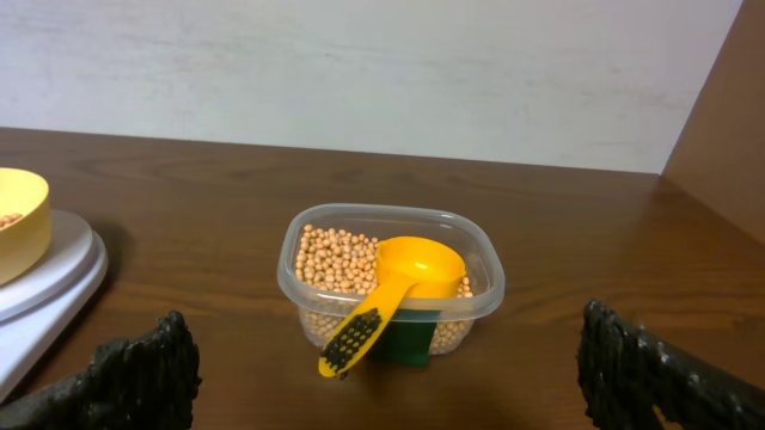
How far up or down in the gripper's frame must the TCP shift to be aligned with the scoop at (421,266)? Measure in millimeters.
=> down: 89 millimeters
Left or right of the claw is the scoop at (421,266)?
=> right
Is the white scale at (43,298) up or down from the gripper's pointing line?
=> down
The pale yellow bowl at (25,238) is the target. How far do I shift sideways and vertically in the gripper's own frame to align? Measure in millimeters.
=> left: 239 millimeters, down: 52 millimeters
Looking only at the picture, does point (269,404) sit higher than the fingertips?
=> no
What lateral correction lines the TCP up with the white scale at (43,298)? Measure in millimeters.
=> left: 235 millimeters
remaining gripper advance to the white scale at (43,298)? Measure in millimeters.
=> 146 millimeters
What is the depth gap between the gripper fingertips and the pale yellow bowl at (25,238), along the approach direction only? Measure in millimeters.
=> 155 millimeters
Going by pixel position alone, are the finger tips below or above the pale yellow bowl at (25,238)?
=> below
